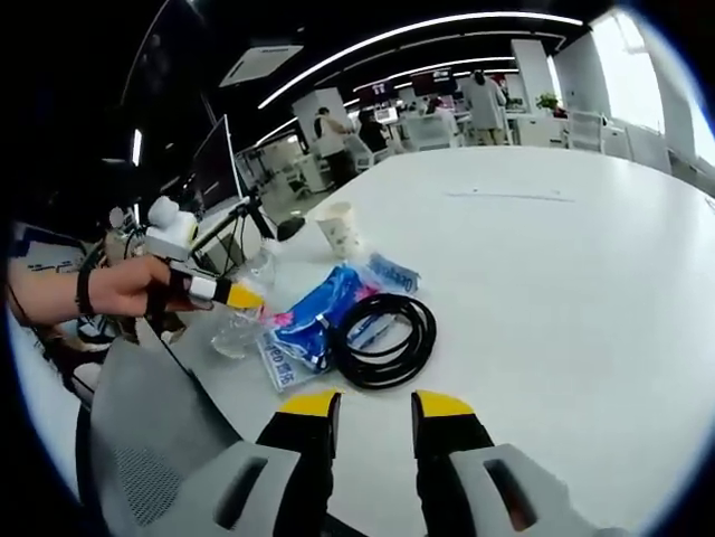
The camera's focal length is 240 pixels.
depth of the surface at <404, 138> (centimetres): 349
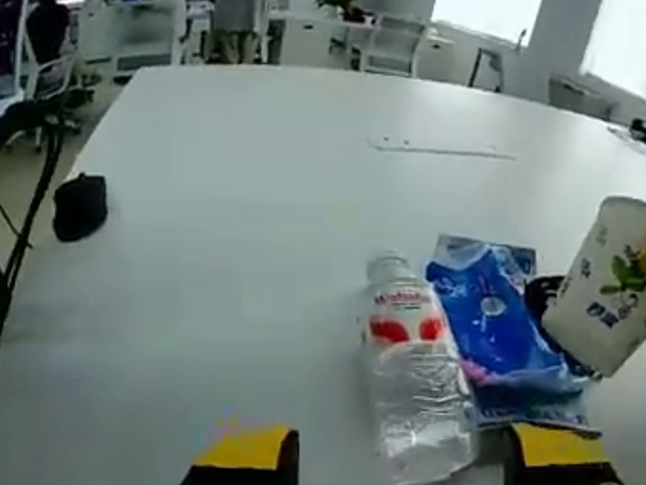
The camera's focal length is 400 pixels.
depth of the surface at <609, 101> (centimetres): 223
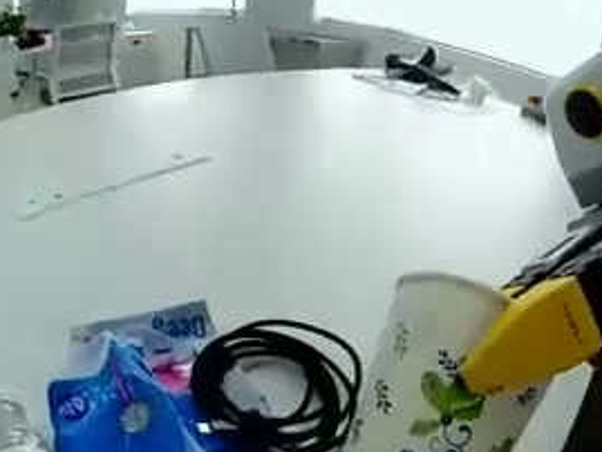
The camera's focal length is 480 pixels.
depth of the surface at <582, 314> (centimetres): 13
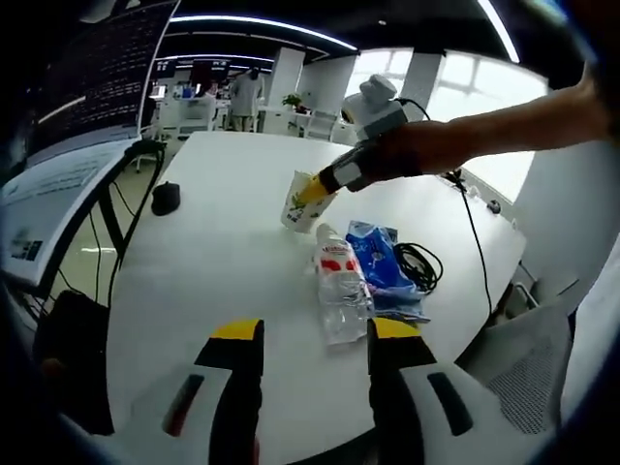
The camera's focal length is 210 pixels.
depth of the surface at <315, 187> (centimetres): 26
